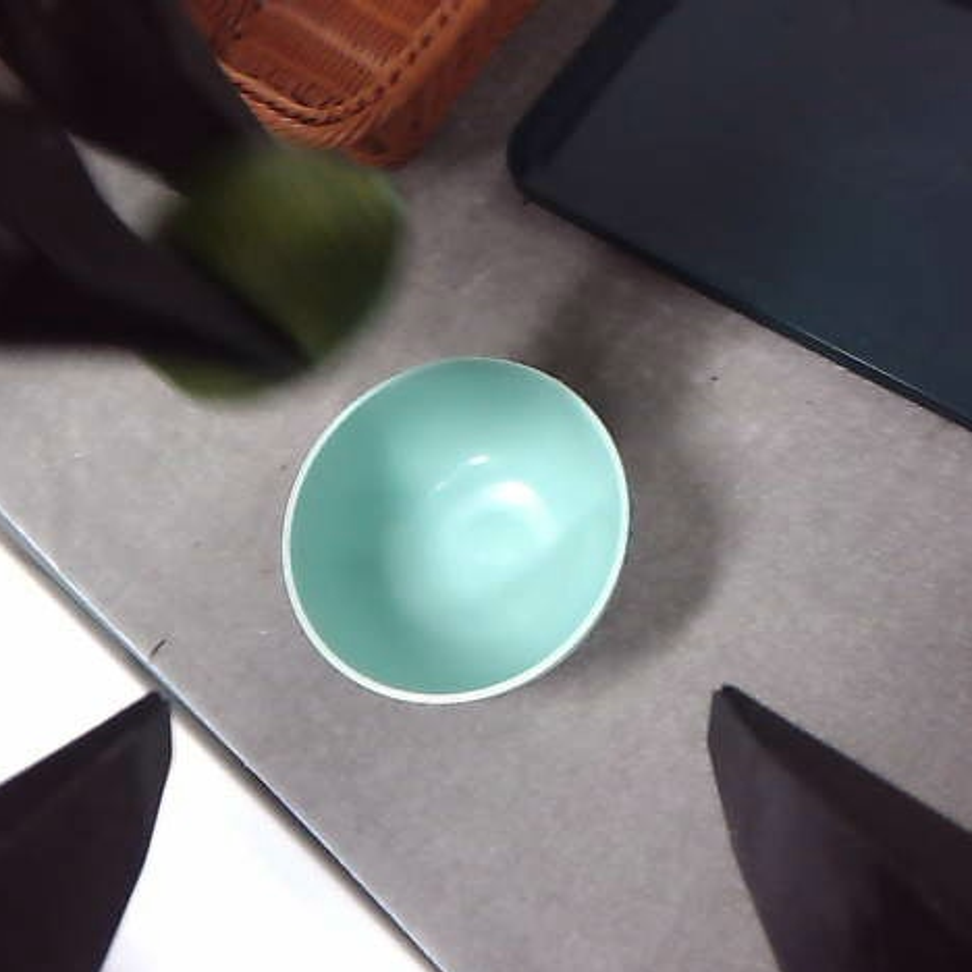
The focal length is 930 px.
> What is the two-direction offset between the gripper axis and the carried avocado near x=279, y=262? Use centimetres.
3.4 centimetres left, then 4.7 centimetres up
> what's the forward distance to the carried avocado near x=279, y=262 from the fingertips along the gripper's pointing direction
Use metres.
0.093 metres
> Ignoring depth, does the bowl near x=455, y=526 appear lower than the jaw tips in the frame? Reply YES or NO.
NO
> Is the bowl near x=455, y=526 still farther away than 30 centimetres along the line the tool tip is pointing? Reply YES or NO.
NO
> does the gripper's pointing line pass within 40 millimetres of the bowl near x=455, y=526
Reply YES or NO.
NO
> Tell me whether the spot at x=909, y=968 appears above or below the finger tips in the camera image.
below
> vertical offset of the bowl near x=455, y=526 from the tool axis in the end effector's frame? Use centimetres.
7.1 centimetres down
